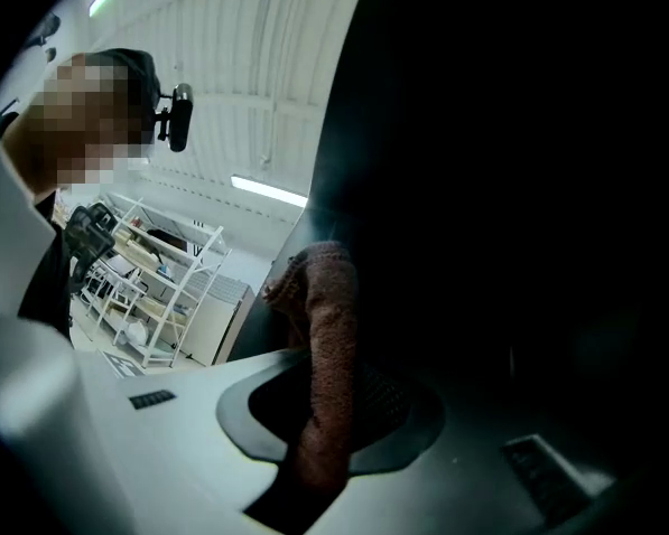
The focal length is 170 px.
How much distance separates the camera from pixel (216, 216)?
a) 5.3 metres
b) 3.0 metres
b) 3.0 metres
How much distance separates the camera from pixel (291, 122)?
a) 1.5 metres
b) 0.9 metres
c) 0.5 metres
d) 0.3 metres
a) 1.5 metres
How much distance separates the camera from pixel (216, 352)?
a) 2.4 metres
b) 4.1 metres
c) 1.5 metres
a) 2.4 metres
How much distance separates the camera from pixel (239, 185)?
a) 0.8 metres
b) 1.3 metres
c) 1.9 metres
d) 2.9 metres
c) 1.9 metres
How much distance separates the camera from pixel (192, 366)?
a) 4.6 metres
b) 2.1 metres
b) 2.1 metres
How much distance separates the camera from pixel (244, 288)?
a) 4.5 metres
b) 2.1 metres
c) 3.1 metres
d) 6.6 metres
c) 3.1 metres
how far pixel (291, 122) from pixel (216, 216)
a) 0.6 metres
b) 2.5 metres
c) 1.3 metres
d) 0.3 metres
b) 2.5 metres
